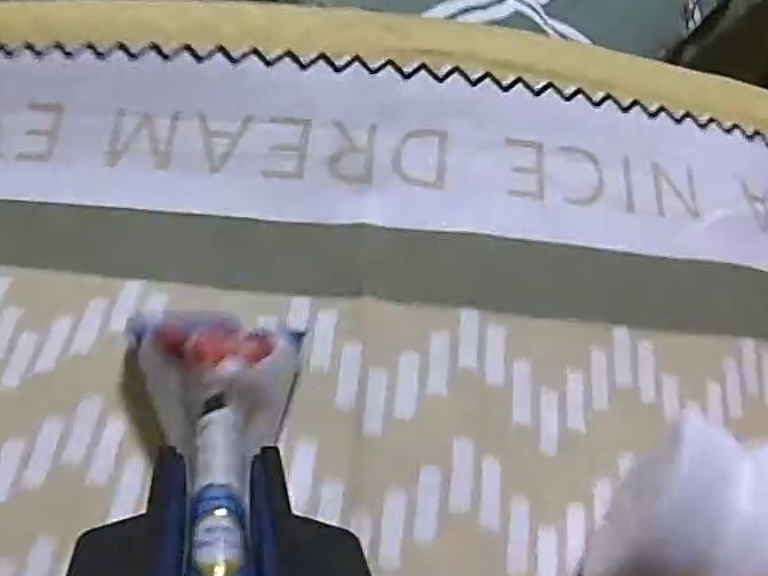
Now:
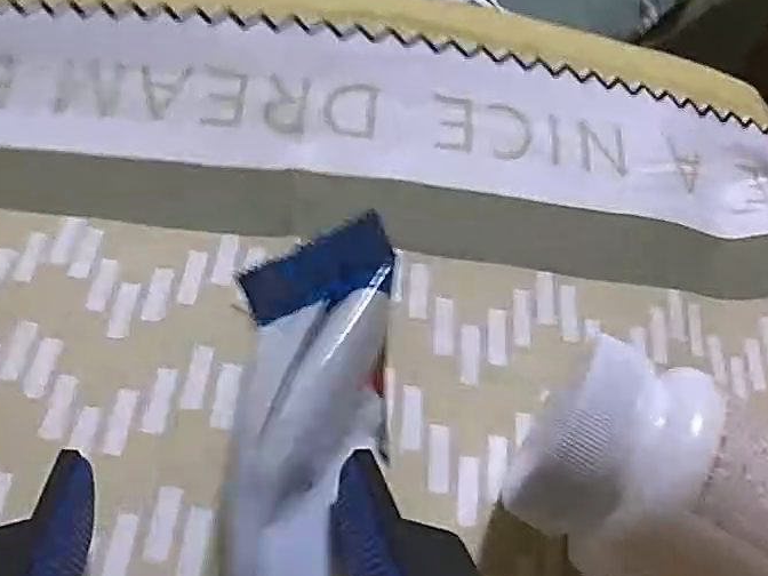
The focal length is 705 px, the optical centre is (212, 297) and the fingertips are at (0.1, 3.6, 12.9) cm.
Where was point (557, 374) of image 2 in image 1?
[634, 438]
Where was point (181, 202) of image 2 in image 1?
[245, 262]
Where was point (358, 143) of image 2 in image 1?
[428, 193]
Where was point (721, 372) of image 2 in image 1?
out of view
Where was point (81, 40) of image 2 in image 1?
[130, 84]
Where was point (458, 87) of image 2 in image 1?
[528, 129]
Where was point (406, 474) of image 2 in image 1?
[482, 554]
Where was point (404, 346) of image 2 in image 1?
[481, 415]
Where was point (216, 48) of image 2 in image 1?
[274, 91]
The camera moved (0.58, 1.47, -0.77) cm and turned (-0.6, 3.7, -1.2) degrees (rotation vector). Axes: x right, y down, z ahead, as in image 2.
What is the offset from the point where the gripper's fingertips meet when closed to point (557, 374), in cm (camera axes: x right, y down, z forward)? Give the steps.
Match in image 1: (634, 438)
Lens distortion: too large to triangulate
Depth ≈ 15.3 cm
Right of the camera ≈ 8.2 cm
Down from the camera ≈ 1.8 cm
From the fingertips = (right, down, depth) - fingertips = (8.2, 1.8, 15.3) - (0.1, 3.6, 12.9) = (8.1, -1.8, 2.4) cm
Would the fingertips close on that exact spot? no
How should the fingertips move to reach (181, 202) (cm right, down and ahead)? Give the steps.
Match in image 1: (245, 262)
Lens distortion: small
Without the rotation = (245, 262) rotated by (0.6, -3.7, 1.2) degrees = (200, 255)
Shift in y = 255 - 202 = 53 px
Pixels from centre = 255 - 297 = -42 px
Depth = (focal length · move down - pixels from centre · move ahead) / shift = (705 · 1.47 - (-42) · (-0.77)) / 53 = (1036.35 - 32.34) / 53 = 1004.01 / 53 = 18.9 cm
Right of the camera = (x - centre x) · depth / focal length = (181 - 212) · 18.9 / 705 = -0.8 cm
Down from the camera = (y - centre y) · depth / focal length = (202 - 297) · 18.9 / 705 = -2.5 cm
From the fingertips = (right, down, depth) - fingertips = (-0.8, -2.5, 18.9) - (0.1, 3.6, 12.9) = (-0.9, -6.1, 6.0) cm
Would the fingertips close on that exact spot? no
